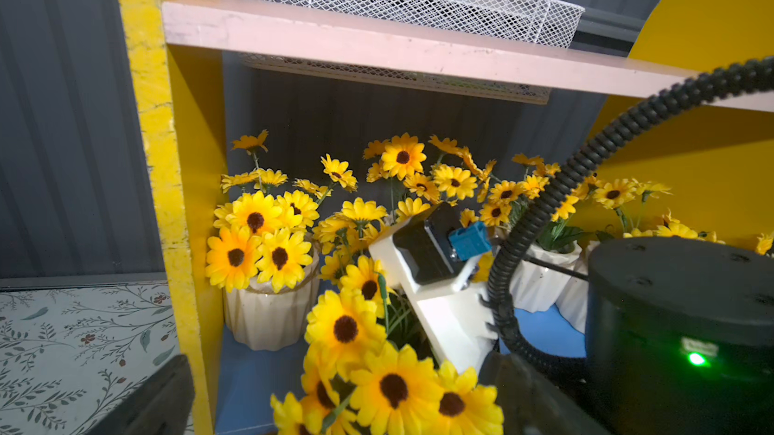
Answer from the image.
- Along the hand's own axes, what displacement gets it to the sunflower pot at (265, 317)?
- 6.7 centimetres left; 12.1 centimetres down; 13.0 centimetres forward
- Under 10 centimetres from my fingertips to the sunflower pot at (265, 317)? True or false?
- false
